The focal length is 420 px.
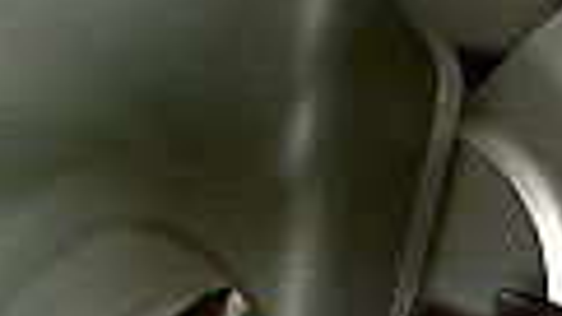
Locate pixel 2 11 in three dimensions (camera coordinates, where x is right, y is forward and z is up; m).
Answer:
(-0.080, 0.120, 0.042)

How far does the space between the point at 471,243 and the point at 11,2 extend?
0.17 m

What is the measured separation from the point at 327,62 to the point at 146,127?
71mm

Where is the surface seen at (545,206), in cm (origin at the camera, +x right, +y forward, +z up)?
(8.0, 12.4, -1.5)

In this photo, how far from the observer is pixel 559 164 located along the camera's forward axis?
0.408 ft

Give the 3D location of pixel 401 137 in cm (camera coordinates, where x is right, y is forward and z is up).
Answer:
(4.3, 14.7, 0.7)

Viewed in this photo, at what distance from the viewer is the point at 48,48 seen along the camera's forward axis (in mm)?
127

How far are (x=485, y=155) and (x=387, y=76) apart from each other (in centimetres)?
4.3

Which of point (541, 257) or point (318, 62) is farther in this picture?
point (318, 62)

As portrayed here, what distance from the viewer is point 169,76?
0.14 metres

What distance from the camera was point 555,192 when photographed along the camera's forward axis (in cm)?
12.4

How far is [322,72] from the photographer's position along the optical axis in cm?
16.0

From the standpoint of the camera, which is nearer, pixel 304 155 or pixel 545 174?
pixel 545 174

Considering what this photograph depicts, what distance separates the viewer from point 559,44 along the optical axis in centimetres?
12.3

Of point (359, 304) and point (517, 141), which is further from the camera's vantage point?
point (359, 304)

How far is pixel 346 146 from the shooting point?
161 mm

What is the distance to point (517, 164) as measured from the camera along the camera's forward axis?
0.431 feet

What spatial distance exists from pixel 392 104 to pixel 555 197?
5.8 cm

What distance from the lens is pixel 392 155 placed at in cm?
15.0

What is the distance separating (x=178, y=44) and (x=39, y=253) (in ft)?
0.27

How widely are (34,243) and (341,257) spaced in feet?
0.36
